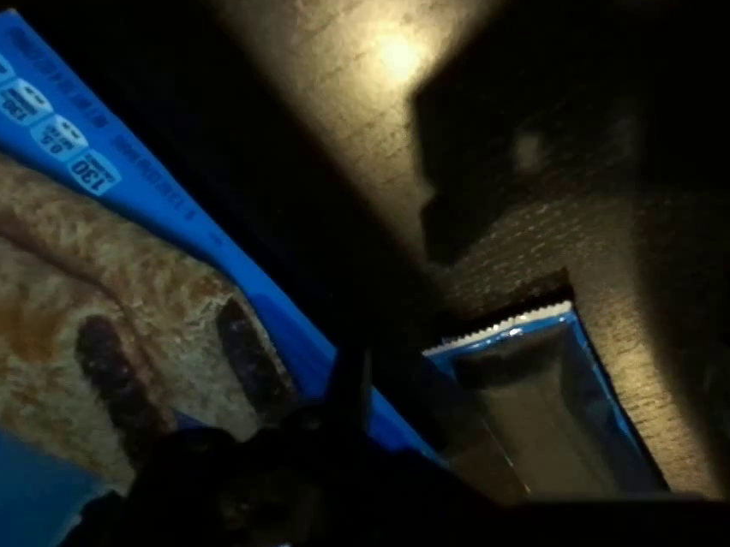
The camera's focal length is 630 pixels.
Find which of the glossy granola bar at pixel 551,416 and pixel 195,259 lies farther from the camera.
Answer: It would be the glossy granola bar at pixel 551,416.
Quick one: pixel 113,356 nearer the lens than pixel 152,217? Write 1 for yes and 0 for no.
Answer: 1
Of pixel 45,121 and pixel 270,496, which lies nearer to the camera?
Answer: Looks like pixel 270,496.
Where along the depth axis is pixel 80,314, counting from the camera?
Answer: Depth: 0.157 metres.
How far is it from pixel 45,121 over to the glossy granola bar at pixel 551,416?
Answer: Best guess: 0.180 metres.
